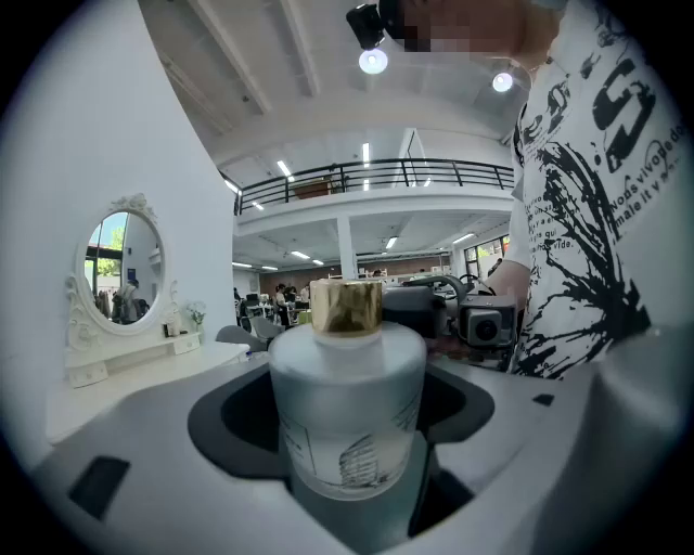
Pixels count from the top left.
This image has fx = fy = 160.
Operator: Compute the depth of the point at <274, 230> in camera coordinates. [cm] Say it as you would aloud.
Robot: three hundred thirty-one centimetres
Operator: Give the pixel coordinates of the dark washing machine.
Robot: not in the image
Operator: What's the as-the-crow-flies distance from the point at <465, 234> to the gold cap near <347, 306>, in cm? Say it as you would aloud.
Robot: five hundred seventy-two centimetres
